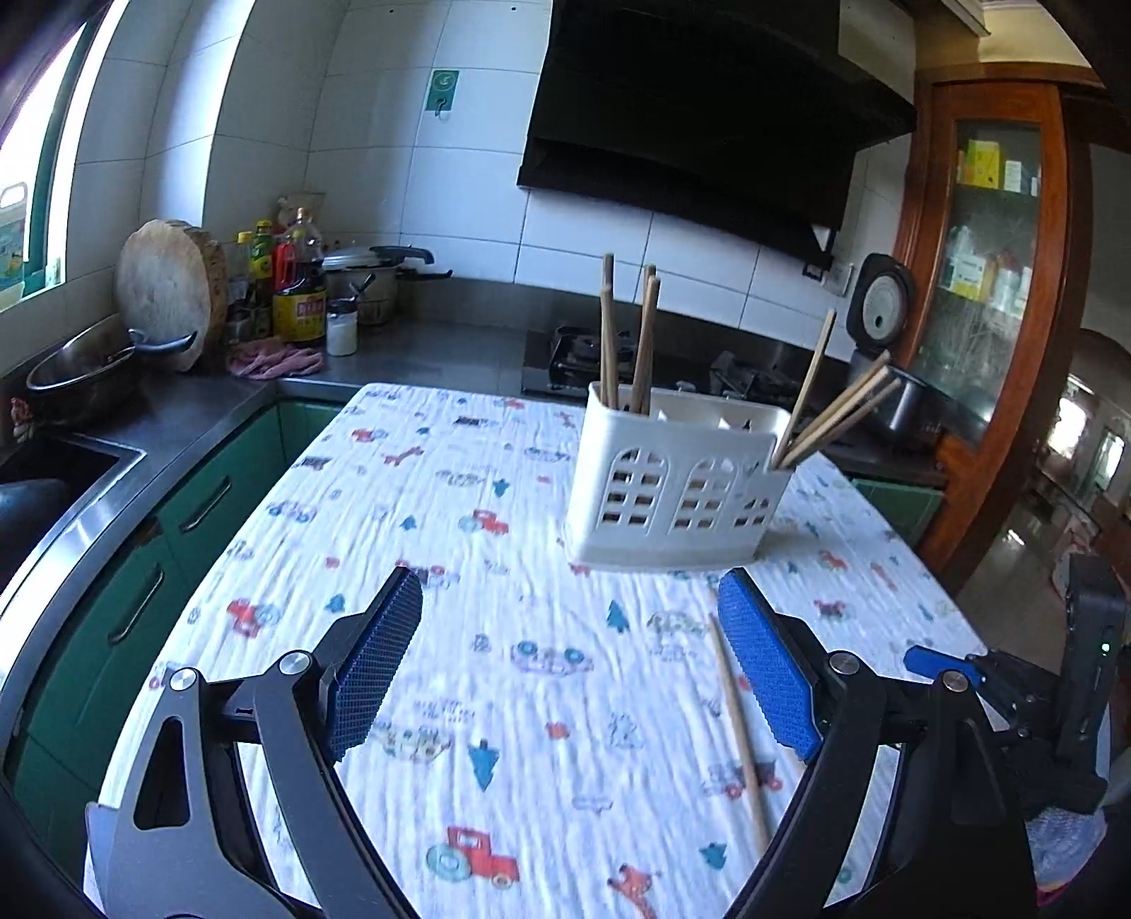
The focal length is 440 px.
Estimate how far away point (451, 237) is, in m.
1.017
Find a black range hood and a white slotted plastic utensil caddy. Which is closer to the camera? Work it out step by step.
Black range hood: pixel (728, 116), depth ≈ 79.7 cm
White slotted plastic utensil caddy: pixel (673, 486), depth ≈ 33.3 cm
Compare the depths: 33.3 < 79.7
Closer to the camera: white slotted plastic utensil caddy
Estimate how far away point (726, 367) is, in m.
1.043
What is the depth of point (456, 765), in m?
0.194
